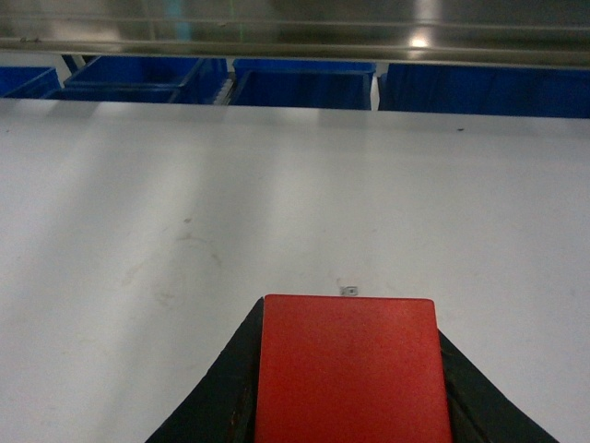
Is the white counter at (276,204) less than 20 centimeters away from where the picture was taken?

No

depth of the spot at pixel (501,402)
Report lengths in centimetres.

6.7 centimeters

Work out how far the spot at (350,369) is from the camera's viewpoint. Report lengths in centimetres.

7.1 centimeters

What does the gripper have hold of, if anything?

It seems to be holding a red block-shaped object between its black fingers.

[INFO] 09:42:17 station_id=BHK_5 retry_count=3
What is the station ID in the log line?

BHK_5

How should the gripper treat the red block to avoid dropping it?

Keep a steady, even grip on its sides and move it slowly.

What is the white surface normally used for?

It is normally used as a work surface for putting things on.

